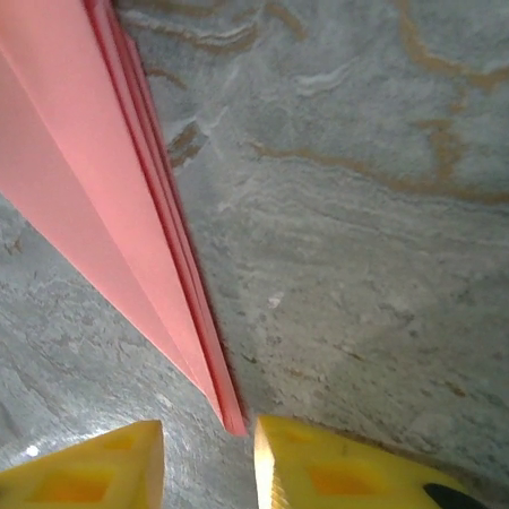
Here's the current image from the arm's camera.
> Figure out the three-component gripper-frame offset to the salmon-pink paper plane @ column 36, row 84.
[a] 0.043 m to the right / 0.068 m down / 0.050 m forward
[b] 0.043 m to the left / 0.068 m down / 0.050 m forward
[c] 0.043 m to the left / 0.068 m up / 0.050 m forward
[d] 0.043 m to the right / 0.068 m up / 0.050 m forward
[c] 0.043 m to the left / 0.068 m up / 0.050 m forward
